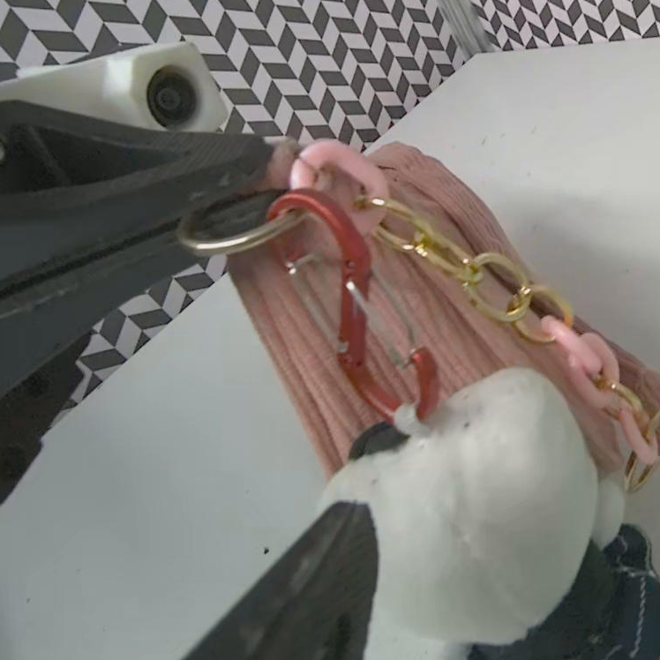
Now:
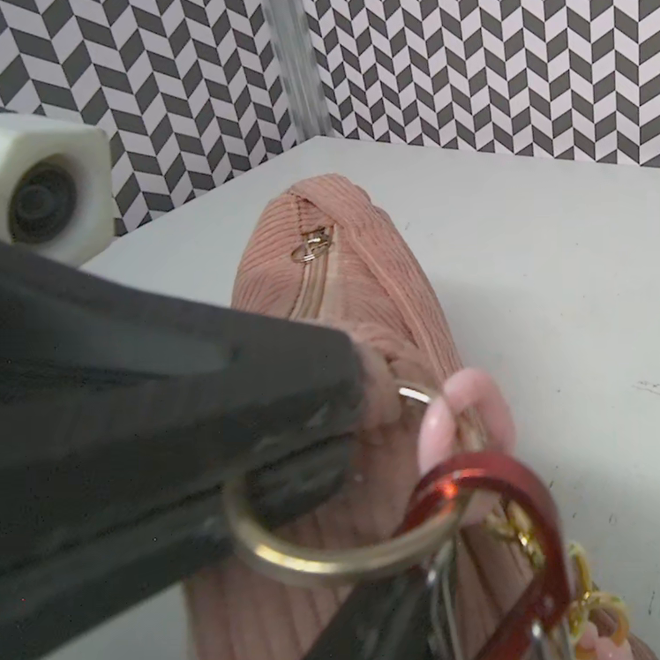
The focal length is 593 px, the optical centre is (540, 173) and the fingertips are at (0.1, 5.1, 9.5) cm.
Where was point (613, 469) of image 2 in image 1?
[656, 342]
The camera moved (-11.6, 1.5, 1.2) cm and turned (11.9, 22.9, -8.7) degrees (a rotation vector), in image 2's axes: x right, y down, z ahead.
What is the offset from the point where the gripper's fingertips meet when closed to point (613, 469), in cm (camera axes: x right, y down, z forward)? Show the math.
Same point in image 1: (656, 342)
Lens distortion: small
Corrected for the turn = (656, 342) rotated by (-11.9, -22.9, 8.7) degrees = (375, 488)
Parallax in x = 375 - 613 = -238 px
Pixels from centre = 375 - 540 = -165 px
Depth = (focal length * move right - pixels from centre * move ahead) / parallax = (593 * (-11.6) - (-165) * 1.2) / (-238) = (-6878.8 - (-198)) / (-238) = -6680.8 / (-238) = 28.1 cm
Right of the camera: about 3.4 cm
Down from the camera: about 13.1 cm
From the fingertips = (right, down, depth) - fingertips = (3.4, 13.1, 28.1) - (0.1, 5.1, 9.5) = (3.3, 8.0, 18.6) cm
Between the fingers? no
